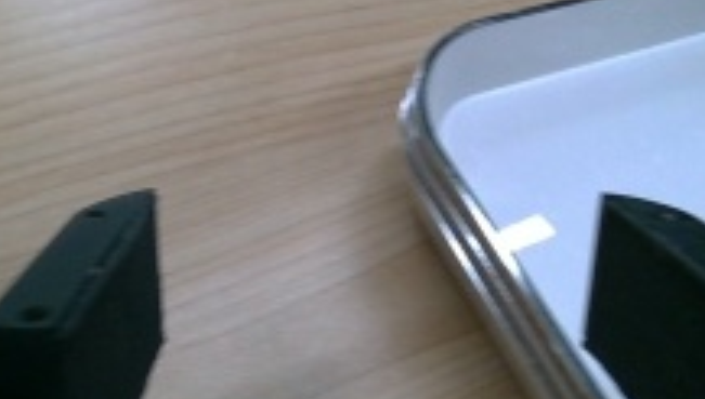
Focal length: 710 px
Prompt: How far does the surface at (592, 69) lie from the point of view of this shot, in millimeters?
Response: Approximately 201 mm

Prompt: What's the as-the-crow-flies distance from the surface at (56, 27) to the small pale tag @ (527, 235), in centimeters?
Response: Approximately 12.9 cm

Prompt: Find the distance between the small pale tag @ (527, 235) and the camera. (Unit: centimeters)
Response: Approximately 16.6 cm

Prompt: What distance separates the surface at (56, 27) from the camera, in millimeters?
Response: Approximately 178 mm

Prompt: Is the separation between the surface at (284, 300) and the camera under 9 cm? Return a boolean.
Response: False

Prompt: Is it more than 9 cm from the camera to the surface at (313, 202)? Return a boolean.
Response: True

